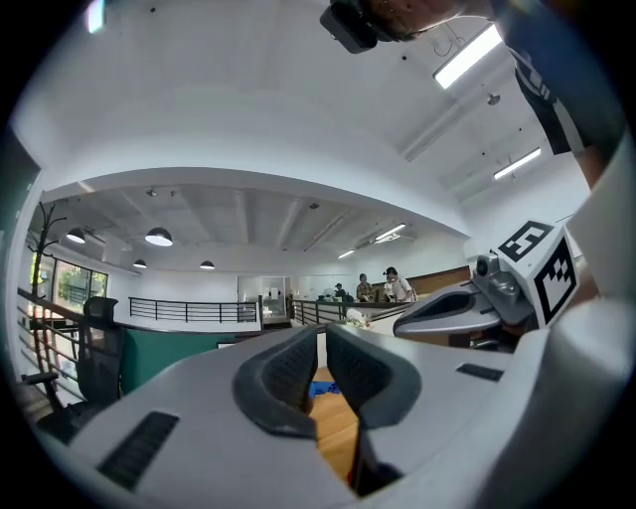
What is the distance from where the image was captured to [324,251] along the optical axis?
6.24m

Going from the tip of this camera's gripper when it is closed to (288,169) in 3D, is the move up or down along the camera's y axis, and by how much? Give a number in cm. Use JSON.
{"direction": "up", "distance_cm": 76.4}

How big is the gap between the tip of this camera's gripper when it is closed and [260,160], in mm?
1364

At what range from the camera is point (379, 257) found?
5695 millimetres

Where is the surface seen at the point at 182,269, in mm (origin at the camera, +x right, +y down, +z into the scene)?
(-4793, 593, 4185)

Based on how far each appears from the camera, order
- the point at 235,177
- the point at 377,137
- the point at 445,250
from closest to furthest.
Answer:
the point at 235,177
the point at 377,137
the point at 445,250

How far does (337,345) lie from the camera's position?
0.09 metres

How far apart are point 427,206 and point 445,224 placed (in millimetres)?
584

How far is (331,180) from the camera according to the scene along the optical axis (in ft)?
4.29

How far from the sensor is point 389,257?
5.46m

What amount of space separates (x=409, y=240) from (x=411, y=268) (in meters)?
1.04

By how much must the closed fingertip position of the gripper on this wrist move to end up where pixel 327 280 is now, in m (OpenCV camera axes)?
(0.347, 1.025, 5.618)

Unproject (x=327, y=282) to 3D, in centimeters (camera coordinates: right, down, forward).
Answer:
(35.3, 114.9, 568.9)

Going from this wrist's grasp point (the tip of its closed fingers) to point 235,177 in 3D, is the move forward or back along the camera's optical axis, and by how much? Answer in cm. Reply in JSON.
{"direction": "forward", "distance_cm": 92.2}

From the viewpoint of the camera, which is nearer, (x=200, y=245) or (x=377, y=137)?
(x=377, y=137)

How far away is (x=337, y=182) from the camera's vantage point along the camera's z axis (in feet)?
4.37

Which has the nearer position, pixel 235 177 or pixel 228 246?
pixel 235 177

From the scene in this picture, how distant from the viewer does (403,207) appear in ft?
5.55

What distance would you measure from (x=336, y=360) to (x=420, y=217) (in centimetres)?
242.2

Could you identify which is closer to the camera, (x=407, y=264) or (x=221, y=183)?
(x=221, y=183)

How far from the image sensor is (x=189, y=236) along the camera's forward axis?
3998 millimetres

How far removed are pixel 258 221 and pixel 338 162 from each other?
11.138 ft

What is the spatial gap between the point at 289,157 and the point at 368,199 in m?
0.89

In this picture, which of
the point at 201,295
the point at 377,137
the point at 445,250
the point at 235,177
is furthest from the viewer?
the point at 201,295

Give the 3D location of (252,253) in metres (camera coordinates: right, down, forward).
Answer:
(-2.543, -0.006, 5.536)

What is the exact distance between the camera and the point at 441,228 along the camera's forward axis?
2.31m

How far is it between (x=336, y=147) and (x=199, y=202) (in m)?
3.29
